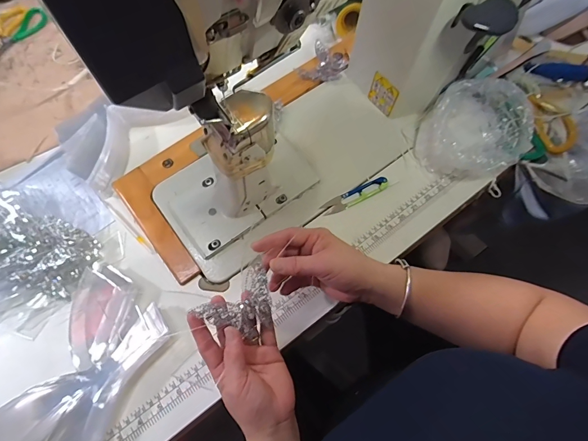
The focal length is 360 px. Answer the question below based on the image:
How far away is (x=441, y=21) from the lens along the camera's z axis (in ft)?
1.355

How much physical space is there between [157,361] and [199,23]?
38.3 centimetres

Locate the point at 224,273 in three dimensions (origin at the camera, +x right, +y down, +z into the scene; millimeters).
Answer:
(-94, 71, 480)

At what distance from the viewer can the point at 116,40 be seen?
0.595 feet

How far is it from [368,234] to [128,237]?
1.117 ft

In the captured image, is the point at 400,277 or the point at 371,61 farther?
the point at 371,61

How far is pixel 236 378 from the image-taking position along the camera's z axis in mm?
348

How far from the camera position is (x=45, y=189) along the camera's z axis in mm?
549

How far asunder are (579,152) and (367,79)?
0.337 metres

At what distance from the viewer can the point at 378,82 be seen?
54.7 centimetres

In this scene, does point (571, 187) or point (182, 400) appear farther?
point (571, 187)

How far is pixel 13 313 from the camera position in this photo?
0.470 meters

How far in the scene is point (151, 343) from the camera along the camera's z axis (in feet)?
1.440

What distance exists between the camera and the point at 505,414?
259mm

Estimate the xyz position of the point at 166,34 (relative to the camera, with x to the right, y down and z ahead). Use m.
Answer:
(-0.069, -0.101, 0.193)

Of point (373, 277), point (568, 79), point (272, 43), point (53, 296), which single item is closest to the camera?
point (272, 43)

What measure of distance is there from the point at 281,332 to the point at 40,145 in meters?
0.523

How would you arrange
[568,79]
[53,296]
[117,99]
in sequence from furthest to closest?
[568,79], [53,296], [117,99]

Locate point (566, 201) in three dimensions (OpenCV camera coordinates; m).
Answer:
(0.415, -0.029, 0.557)

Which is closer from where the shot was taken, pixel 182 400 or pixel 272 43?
pixel 272 43

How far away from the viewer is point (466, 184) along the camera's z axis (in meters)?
0.516

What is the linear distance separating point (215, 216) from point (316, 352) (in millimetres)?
727

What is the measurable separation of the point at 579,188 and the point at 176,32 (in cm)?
61.9
